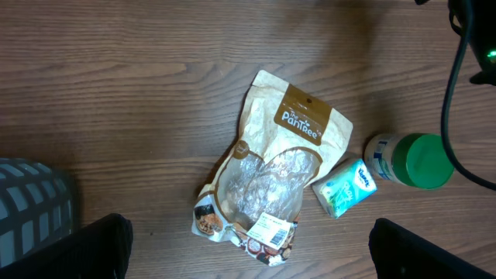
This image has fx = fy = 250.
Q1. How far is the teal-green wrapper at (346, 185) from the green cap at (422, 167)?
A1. Roughly 8.9 cm in a straight line.

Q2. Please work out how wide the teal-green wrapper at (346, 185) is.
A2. Just about 5.2 cm.

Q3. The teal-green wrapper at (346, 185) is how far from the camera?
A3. Estimated at 33.2 cm.

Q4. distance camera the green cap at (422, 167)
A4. Approximately 28.8 cm.

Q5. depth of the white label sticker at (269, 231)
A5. 30.6 cm.

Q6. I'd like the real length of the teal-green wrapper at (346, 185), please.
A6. 7.6 cm, roughly.

